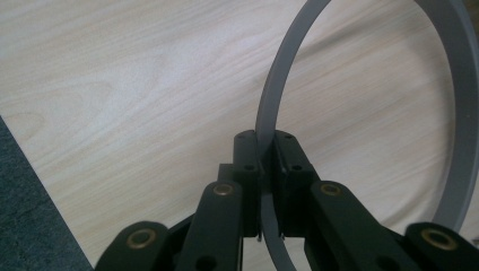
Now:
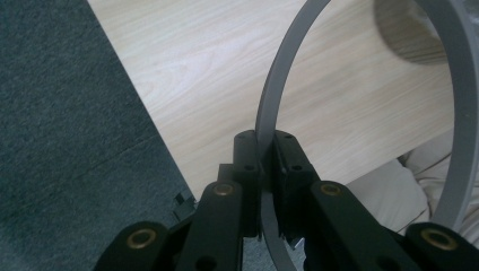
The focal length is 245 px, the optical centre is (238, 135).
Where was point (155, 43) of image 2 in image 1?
[47, 38]
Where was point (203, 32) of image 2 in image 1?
[143, 20]
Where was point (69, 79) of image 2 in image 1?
hidden
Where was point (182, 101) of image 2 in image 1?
[102, 147]
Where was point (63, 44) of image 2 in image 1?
hidden
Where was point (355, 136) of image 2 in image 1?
[408, 202]
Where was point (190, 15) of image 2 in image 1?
out of view
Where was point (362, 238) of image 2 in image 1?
on the gripper
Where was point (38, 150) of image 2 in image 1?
out of view
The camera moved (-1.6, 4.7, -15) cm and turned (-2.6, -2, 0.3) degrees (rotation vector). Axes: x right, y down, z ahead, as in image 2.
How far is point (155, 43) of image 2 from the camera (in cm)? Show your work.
In image 1: (47, 38)
Lens distortion: small
Corrected for the turn = (47, 38) rotated by (2.6, 2, -0.3) degrees = (56, 29)
Disparity in x = 56 − 155 = -99 px
Pixels from centre = 56 − 238 = -182 px
Depth = (focal length × move right − pixels from centre × move ahead) ÷ disparity = (245 × (-1.6) − (-182) × (-15)) ÷ (-99) = (-392 − 2730) ÷ (-99) = -3122 ÷ (-99) = 31.5 cm
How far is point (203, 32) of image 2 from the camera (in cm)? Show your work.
In image 1: (143, 20)
Lens distortion: small
Corrected for the turn = (143, 20) rotated by (2.6, 2, -0.3) degrees = (150, 8)
Disparity in x = 150 − 203 = -53 px
Pixels from centre = 150 − 238 = -88 px
Depth = (focal length × move right − pixels from centre × move ahead) ÷ disparity = (245 × (-1.6) − (-88) × (-15)) ÷ (-53) = (-392 − 1320) ÷ (-53) = -1712 ÷ (-53) = 32.3 cm
